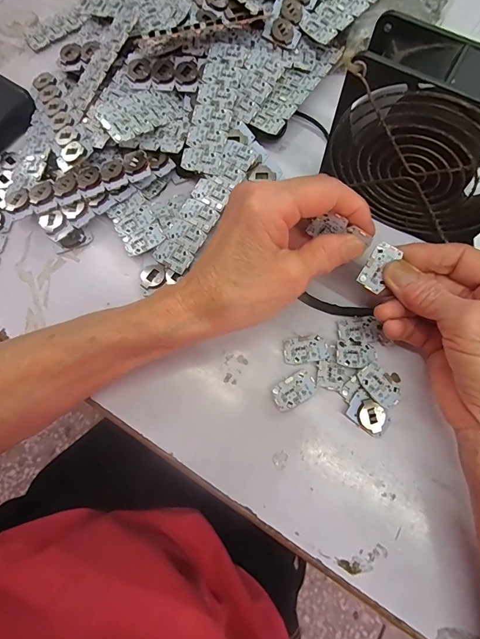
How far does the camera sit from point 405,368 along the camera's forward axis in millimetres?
249

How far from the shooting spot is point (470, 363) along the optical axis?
17.8 centimetres

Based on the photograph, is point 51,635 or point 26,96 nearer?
point 51,635

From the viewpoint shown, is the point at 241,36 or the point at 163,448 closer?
the point at 163,448

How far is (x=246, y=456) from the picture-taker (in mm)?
238

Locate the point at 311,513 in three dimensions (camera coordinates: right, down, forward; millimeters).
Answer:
(44, 117, 231)

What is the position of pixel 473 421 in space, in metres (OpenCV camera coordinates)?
(0.119, 0.052, 0.187)

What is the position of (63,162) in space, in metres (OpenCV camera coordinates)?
(-0.134, -0.120, 0.273)

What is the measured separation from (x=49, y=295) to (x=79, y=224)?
0.057 metres

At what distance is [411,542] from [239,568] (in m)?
0.209

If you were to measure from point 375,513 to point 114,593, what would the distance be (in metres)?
0.202

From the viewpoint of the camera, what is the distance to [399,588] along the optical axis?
219mm

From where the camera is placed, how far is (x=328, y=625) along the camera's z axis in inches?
35.12

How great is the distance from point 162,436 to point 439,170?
0.238 metres

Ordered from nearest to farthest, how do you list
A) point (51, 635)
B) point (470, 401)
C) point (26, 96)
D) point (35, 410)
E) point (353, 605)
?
1. point (470, 401)
2. point (35, 410)
3. point (51, 635)
4. point (26, 96)
5. point (353, 605)

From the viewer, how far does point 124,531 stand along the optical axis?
341mm

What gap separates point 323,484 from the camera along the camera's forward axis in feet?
0.769

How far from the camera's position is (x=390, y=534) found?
226mm

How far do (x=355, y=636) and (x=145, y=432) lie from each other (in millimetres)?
973

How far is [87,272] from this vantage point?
0.275 m

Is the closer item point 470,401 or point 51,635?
point 470,401

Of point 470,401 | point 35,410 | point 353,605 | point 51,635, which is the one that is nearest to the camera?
point 470,401

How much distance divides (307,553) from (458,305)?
0.166 metres
